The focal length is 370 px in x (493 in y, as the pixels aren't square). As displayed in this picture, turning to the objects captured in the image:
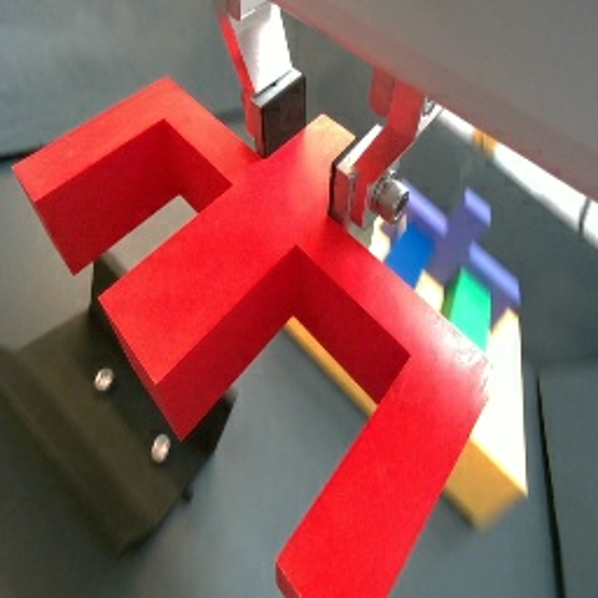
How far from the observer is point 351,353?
124 mm

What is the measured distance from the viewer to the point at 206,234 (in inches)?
4.64

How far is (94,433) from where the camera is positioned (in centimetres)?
21.5

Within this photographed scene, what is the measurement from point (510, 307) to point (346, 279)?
0.34 m

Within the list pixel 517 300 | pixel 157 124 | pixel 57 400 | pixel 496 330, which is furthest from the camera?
pixel 496 330

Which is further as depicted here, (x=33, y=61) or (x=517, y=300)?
(x=517, y=300)

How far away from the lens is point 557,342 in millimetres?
507

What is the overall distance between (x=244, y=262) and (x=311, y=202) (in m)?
0.03

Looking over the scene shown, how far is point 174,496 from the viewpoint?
0.21 m

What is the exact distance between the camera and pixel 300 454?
0.909 ft

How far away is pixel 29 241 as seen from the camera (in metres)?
0.28

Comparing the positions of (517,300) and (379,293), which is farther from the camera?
(517,300)

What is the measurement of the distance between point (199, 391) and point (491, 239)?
0.52 metres

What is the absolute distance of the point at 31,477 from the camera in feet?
0.64

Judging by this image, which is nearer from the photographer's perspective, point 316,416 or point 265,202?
point 265,202

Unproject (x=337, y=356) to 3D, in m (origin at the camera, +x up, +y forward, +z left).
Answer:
(-0.015, 0.131, -0.016)

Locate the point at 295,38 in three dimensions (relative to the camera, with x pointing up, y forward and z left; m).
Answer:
(0.308, 0.572, -0.005)

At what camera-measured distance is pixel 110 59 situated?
39.7 centimetres

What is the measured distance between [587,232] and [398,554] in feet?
1.77

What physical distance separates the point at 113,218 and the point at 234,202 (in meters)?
0.06

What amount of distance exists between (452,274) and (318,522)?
37.3cm

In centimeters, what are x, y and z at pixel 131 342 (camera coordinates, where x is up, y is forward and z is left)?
(-0.9, 10.0, 4.4)

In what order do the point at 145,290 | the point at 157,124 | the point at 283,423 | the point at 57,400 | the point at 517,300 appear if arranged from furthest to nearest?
the point at 517,300, the point at 283,423, the point at 57,400, the point at 157,124, the point at 145,290
